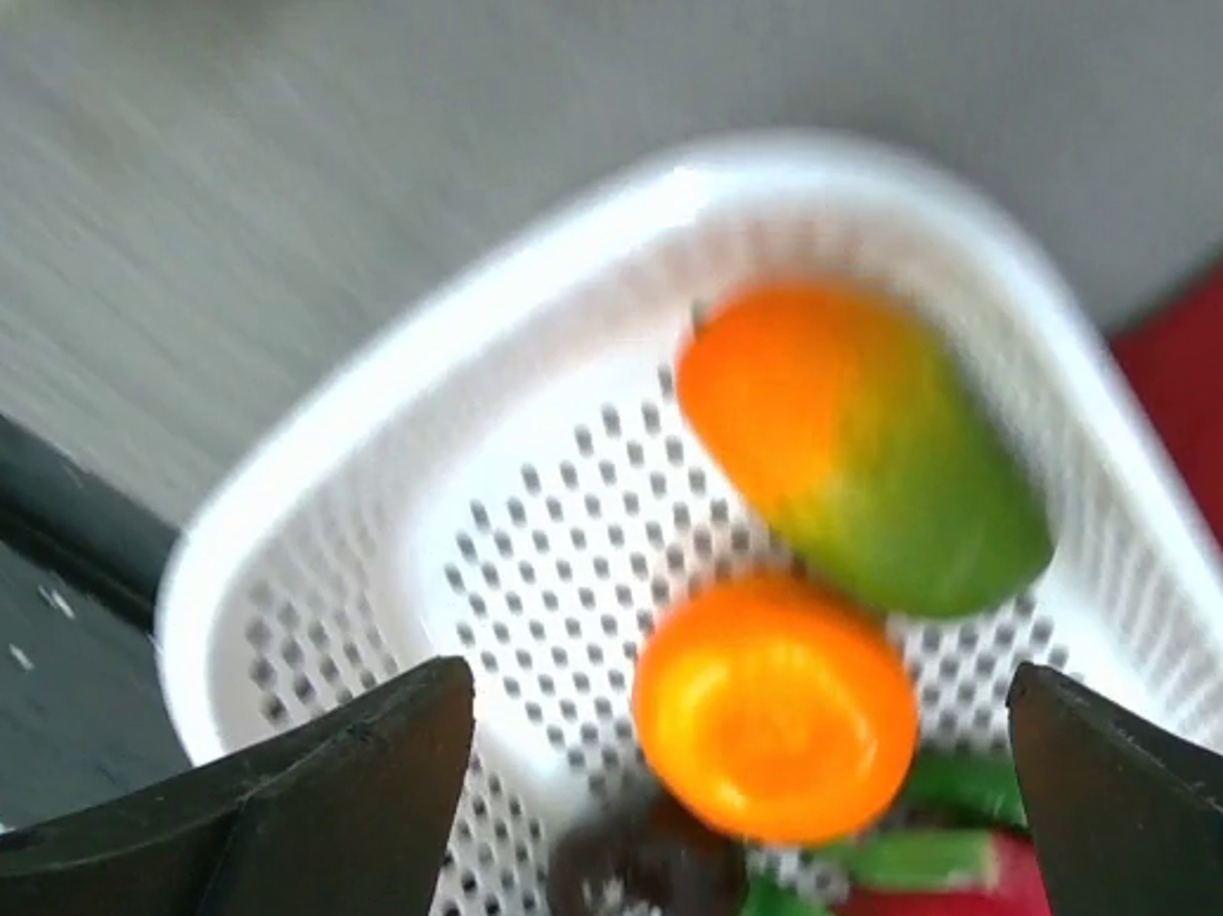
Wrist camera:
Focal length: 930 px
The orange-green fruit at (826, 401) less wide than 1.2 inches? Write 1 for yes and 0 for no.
0
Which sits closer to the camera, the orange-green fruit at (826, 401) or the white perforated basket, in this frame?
the orange-green fruit
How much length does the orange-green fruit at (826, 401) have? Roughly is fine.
~4 inches
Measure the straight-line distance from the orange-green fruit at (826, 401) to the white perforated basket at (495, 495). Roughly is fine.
~5 inches
